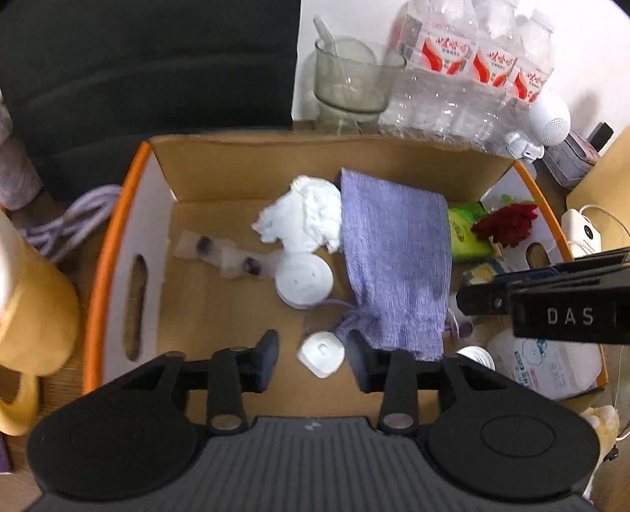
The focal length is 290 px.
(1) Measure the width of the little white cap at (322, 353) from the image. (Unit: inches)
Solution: 1.1 inches
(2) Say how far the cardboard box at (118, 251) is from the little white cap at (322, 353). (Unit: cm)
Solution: 13.7 centimetres
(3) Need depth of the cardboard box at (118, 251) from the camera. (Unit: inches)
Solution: 5.4 inches
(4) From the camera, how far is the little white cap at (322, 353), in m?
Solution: 0.180 metres
